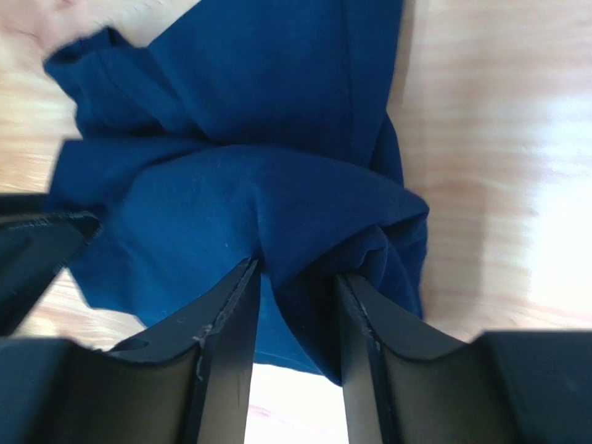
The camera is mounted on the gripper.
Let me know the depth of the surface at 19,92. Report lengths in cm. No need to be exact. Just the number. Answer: 29
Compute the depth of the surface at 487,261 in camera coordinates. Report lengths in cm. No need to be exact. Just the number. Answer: 19
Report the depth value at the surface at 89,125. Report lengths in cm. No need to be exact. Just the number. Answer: 23
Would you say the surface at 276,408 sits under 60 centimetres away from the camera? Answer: Yes
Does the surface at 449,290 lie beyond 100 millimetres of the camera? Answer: Yes
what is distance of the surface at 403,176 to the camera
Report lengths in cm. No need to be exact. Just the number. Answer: 19
